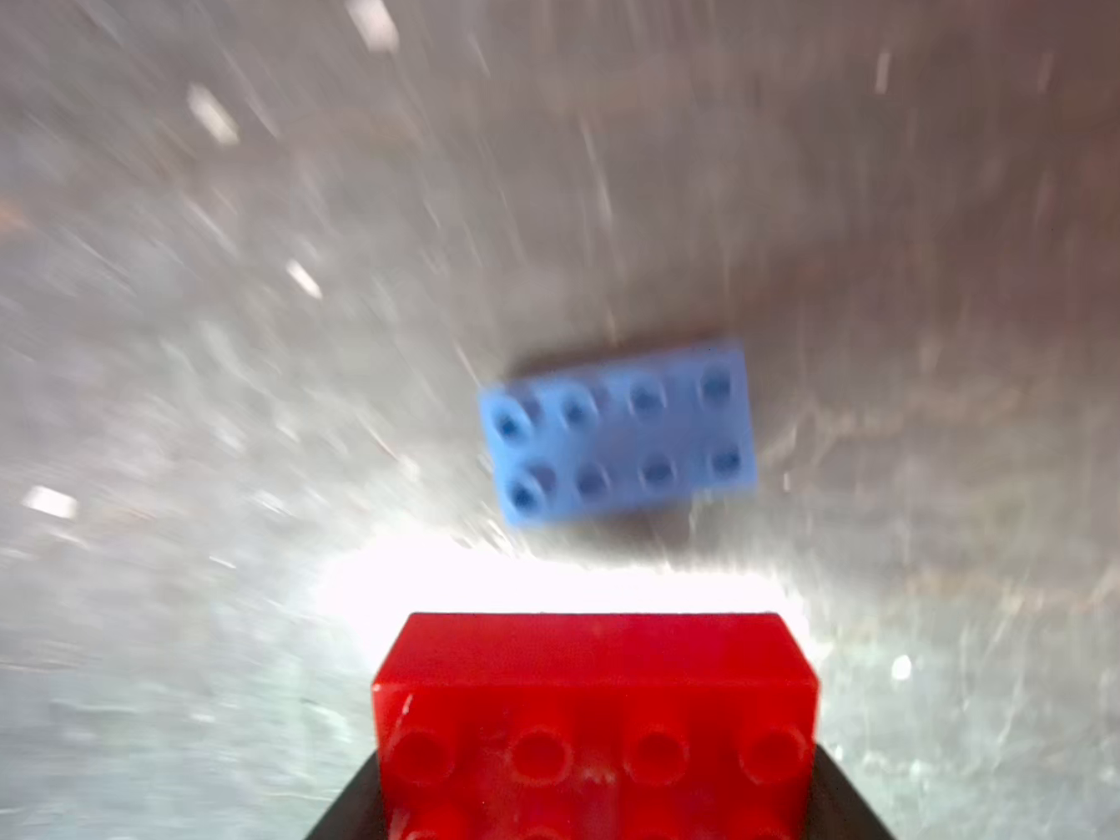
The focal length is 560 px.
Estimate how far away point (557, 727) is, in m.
0.078
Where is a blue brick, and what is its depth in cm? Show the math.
Pixel: (623, 434)
Endpoints: (492, 458), (749, 412)
Apparent size = sqrt((749 - 492)^2 + (458 - 412)^2) = 261 px
Physical size: about 6.2 cm
Distance from the camera = focal length * physical size / apparent size = 560 * 6.2 / 261 = 13.3 cm
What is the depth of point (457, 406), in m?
0.156
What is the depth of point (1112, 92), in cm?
13.5
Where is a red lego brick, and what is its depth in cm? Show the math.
Pixel: (585, 740)
Endpoints: (378, 748), (812, 748)
Apparent size = 812 - 378 = 434 px
Physical size: about 6.1 cm
Distance from the camera = focal length * physical size / apparent size = 560 * 6.1 / 434 = 7.9 cm
